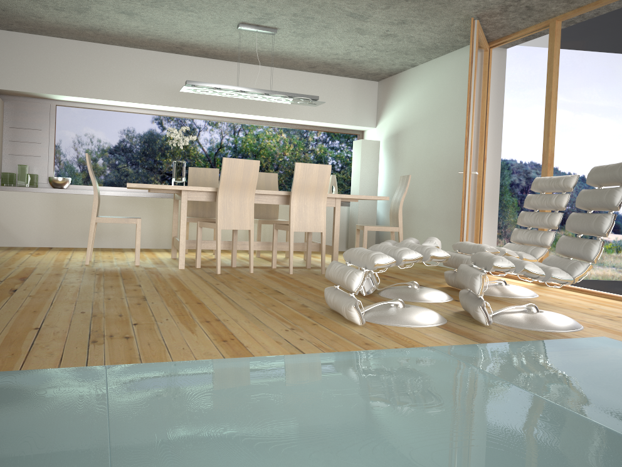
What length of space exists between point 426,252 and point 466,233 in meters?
2.23

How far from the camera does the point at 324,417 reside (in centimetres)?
171

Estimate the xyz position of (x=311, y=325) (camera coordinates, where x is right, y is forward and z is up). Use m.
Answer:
(0.00, 2.98, -0.49)

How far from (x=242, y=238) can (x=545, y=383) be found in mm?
5549

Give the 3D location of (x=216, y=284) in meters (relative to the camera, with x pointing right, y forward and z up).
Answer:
(-0.73, 4.28, -0.39)

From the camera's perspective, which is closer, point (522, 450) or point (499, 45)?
point (522, 450)

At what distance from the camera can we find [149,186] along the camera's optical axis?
4841 millimetres

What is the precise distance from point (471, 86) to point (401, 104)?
87.8 inches

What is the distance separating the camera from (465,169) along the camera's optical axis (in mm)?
5141

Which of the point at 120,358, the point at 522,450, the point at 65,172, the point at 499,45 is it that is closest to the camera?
the point at 522,450

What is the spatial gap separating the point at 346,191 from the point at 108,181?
3.36m

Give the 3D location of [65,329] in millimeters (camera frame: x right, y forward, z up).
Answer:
(-1159, 2639, -454)

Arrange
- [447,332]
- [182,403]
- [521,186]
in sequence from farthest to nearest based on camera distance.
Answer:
[521,186]
[447,332]
[182,403]

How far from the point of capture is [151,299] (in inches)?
138

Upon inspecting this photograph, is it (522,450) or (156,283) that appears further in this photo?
(156,283)

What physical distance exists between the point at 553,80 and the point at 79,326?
446cm

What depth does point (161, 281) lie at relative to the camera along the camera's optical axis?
169 inches

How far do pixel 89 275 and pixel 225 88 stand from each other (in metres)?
2.33

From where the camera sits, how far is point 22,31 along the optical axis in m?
6.22

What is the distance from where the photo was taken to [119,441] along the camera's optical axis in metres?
1.47

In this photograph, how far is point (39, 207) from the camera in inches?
255

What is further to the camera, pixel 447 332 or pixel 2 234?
pixel 2 234

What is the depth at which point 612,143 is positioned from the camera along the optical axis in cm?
446
